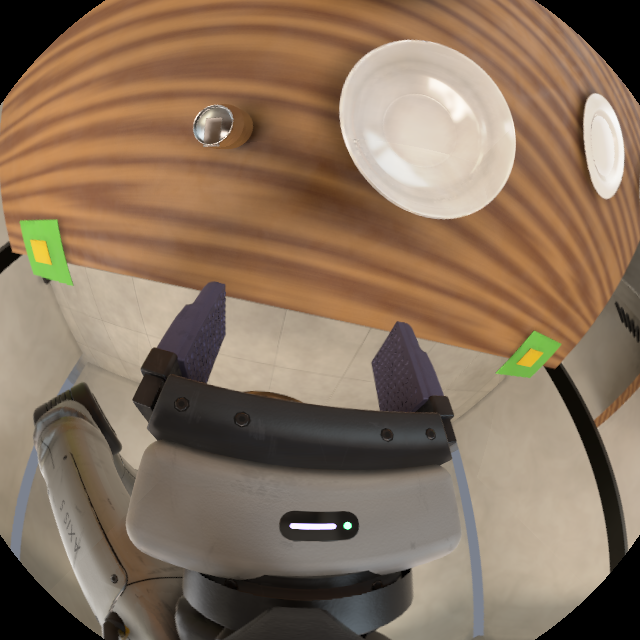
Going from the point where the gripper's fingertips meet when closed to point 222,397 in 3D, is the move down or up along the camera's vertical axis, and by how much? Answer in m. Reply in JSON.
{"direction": "down", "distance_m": 0.017}

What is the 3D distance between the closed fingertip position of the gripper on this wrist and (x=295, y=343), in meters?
1.300

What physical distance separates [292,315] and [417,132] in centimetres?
115.9

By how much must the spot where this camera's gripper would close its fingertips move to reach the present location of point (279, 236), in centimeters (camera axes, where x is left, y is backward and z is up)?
(3.5, -9.9, 9.2)

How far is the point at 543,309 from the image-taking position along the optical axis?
28.8cm

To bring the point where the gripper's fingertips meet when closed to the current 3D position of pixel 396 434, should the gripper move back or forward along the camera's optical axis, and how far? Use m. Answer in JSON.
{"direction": "back", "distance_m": 0.067}

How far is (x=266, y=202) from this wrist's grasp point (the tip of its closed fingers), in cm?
15.0

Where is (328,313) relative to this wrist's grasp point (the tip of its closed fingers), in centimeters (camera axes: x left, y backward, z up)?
(-1.8, -16.6, 1.3)

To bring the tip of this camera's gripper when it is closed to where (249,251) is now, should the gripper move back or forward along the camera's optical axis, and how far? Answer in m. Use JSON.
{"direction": "forward", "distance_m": 0.109}

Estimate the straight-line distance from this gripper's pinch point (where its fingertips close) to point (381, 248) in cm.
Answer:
15.4

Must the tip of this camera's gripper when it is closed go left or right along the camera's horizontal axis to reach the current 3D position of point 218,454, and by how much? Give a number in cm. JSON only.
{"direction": "left", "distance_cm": 1.9}

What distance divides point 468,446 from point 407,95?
9.624 feet

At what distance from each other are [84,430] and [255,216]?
9.81 inches

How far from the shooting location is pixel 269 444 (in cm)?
5.3

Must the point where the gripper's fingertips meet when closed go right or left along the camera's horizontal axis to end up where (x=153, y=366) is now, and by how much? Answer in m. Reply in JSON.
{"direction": "left", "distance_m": 0.049}

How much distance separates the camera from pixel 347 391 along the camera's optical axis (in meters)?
1.769

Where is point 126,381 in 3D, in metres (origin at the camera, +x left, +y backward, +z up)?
(2.032, -1.784, -0.646)

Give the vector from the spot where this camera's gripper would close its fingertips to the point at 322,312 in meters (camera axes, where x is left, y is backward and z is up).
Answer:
(-0.010, -0.165, 0.014)

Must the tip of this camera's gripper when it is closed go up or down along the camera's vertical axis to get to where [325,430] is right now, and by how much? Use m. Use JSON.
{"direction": "down", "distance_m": 0.027}

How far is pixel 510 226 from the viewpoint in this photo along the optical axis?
206 millimetres
